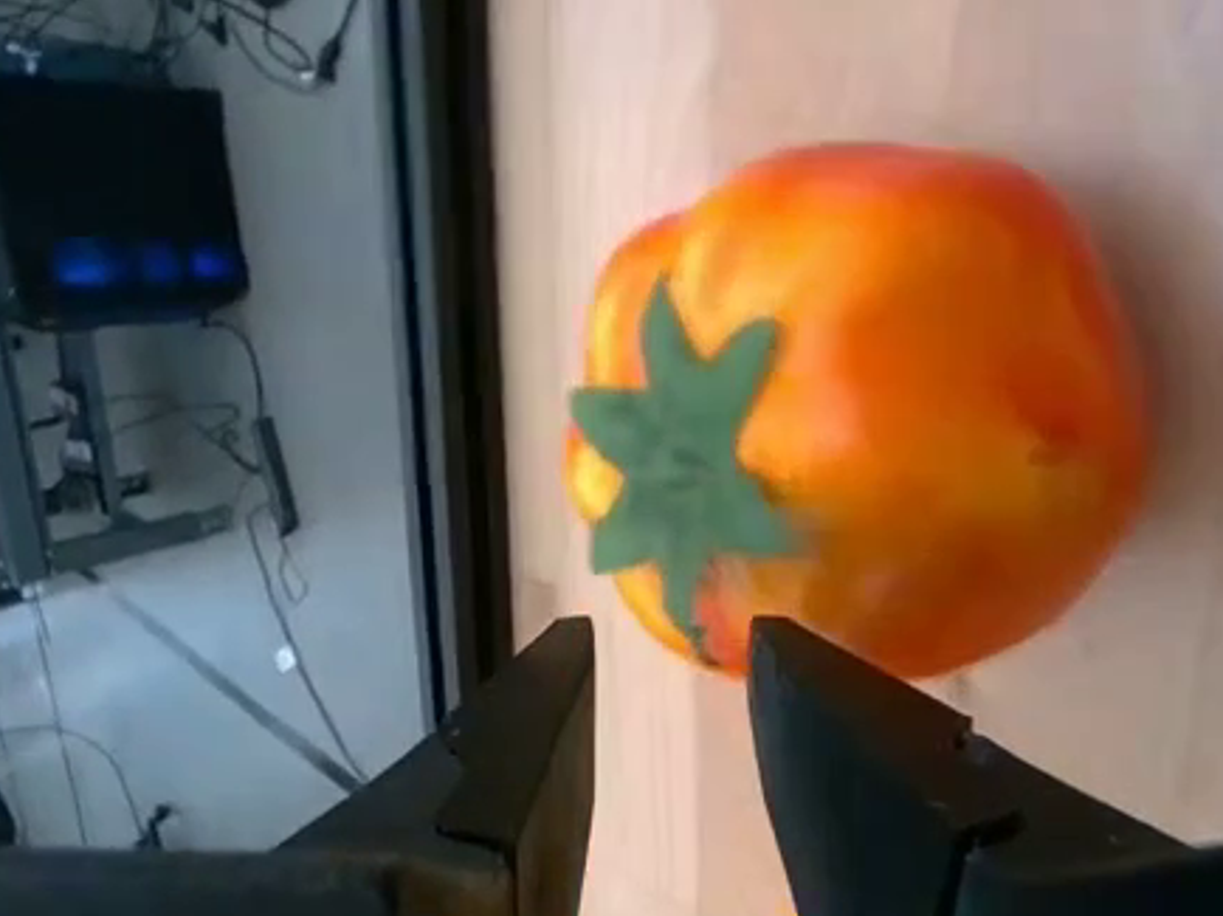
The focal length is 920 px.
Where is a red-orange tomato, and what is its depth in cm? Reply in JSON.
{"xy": [863, 412], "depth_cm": 10.3}
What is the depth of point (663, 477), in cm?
11.9
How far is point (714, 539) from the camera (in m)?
0.115
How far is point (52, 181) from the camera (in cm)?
183.3
